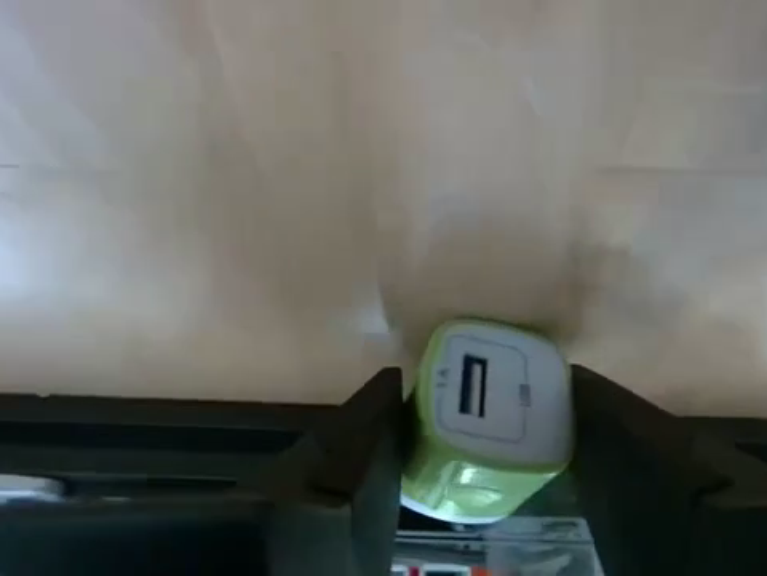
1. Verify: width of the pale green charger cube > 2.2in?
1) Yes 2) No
2
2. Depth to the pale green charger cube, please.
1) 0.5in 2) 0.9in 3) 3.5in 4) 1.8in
3
